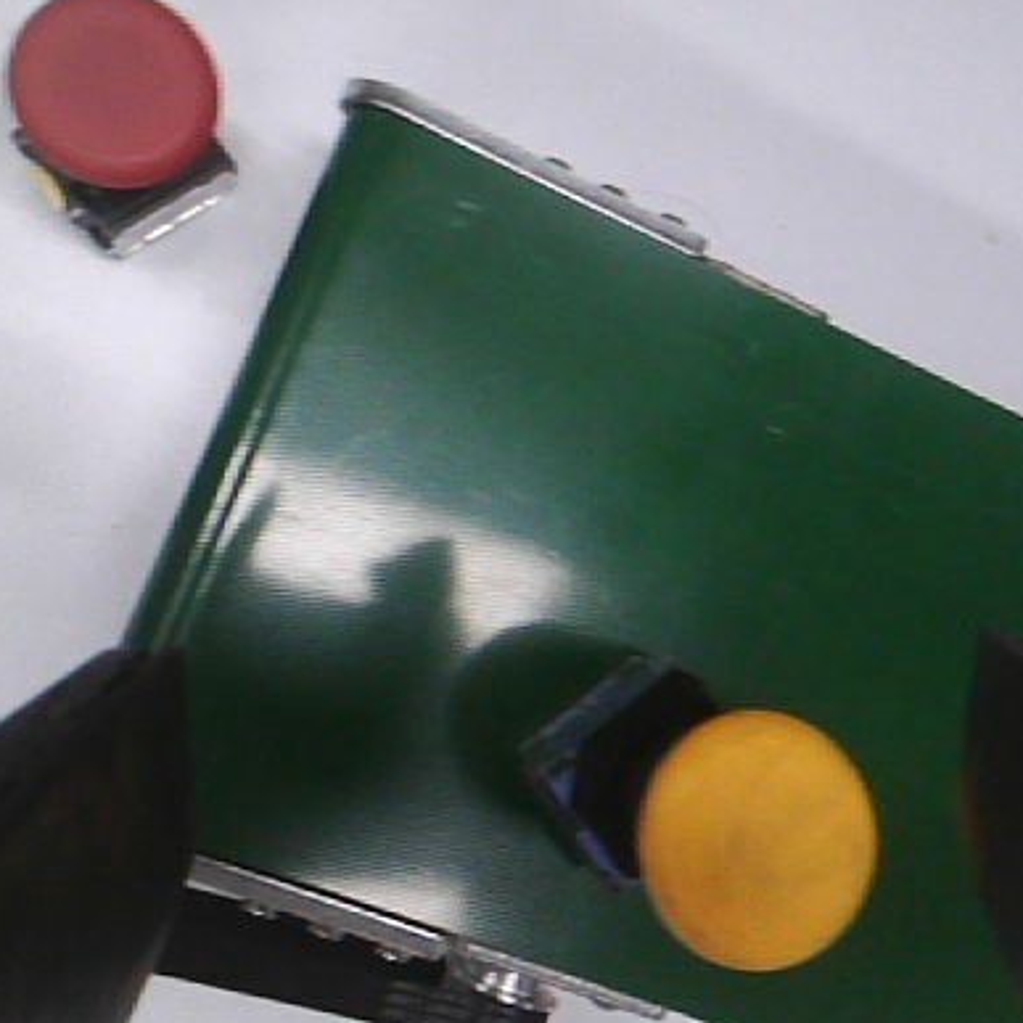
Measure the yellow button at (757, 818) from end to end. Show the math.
Real size ~ 3.6 cm
Edge pixels: (757, 712), (757, 968)
Size in pixels = 968 - 712 = 256 px
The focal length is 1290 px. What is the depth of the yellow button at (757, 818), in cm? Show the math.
Depth = focal length * real size / size in pixels = 1290 * 3.6 / 256 = 18.1 cm
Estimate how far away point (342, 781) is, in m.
0.25
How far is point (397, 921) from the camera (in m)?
0.25
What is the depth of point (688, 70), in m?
0.36
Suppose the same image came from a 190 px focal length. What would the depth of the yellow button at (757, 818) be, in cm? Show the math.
Depth = focal length * real size / size in pixels = 190 * 3.6 / 256 = 2.7 cm
